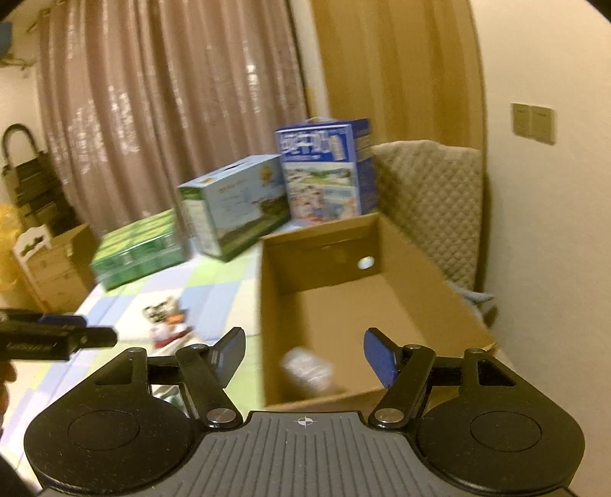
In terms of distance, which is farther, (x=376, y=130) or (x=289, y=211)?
(x=289, y=211)

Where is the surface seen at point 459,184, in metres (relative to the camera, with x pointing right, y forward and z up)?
(0.453, 0.723, 0.234)

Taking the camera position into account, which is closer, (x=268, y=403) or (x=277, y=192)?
(x=268, y=403)

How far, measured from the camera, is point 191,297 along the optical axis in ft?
1.95

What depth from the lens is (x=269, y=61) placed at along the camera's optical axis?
1260 millimetres

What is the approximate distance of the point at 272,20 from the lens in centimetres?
113.2

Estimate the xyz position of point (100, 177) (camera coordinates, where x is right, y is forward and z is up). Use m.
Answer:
(-1.363, 1.491, 0.581)

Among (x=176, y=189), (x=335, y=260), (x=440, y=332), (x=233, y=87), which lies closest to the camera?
(x=440, y=332)

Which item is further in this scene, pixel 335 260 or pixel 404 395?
pixel 335 260

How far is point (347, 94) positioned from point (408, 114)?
18.2 cm

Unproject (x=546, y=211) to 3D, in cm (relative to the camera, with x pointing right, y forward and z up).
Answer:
(61.7, 52.4, 13.6)

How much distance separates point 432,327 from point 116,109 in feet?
6.32

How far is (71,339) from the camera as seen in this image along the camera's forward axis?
0.496 feet

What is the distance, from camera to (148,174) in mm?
1532

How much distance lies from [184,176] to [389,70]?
1.29 metres

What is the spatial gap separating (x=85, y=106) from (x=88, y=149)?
0.988ft

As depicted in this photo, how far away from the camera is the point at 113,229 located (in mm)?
1691

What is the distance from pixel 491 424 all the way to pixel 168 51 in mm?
1821

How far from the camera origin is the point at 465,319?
0.26m

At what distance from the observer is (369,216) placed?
1.596 feet

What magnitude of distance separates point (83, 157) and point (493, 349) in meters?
2.20

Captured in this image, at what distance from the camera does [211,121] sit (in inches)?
56.35

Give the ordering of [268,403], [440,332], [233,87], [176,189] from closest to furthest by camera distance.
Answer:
[268,403], [440,332], [233,87], [176,189]
